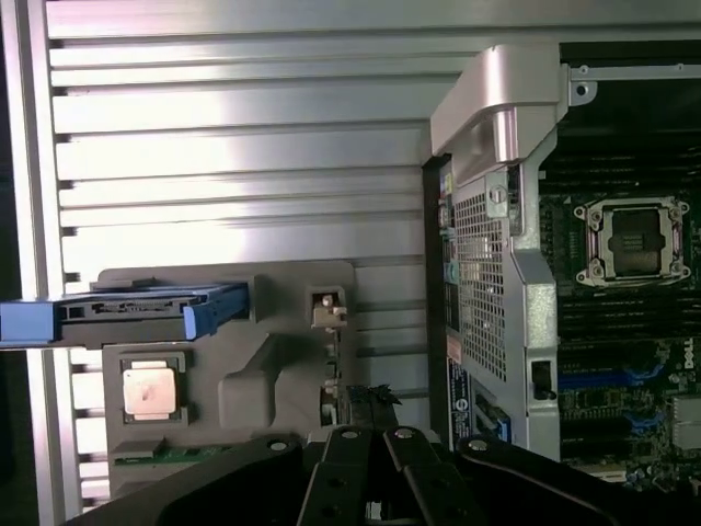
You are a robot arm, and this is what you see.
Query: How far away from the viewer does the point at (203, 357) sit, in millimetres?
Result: Roughly 373mm.
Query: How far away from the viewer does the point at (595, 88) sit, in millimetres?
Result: Roughly 216mm.
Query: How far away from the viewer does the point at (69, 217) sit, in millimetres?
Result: Roughly 373mm.
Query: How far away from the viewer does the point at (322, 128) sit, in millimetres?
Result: Roughly 377mm.
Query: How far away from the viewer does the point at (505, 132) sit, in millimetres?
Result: Roughly 220mm.
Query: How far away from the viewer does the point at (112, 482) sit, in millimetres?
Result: Roughly 371mm.
